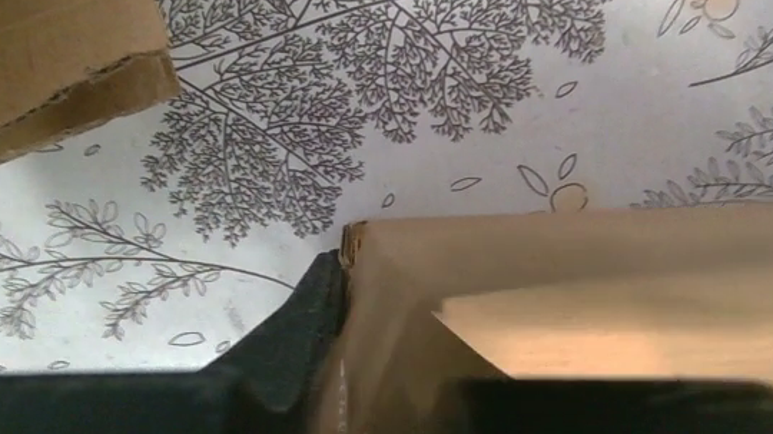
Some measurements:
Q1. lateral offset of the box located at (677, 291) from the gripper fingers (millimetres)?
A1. right by 82 millimetres

